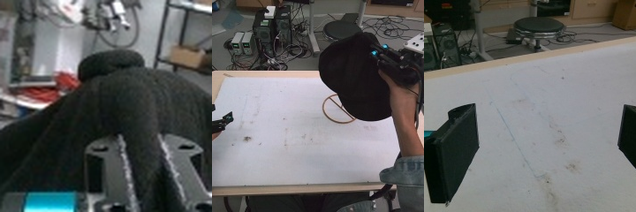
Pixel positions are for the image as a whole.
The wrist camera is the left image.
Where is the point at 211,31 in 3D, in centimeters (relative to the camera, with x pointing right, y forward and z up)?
(72.2, 334.0, 51.0)

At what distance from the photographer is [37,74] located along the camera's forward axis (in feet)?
10.519

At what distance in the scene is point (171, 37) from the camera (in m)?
3.456

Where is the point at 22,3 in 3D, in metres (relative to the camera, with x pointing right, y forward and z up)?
(-0.536, 3.065, 0.652)

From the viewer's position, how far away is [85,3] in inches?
119.41

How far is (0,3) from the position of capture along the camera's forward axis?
10.394 feet

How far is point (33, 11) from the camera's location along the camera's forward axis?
10.005 ft

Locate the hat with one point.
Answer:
(152, 107)

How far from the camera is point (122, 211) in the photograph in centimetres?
8.0

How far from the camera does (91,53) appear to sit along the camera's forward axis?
11.670ft

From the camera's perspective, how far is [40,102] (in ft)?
9.713
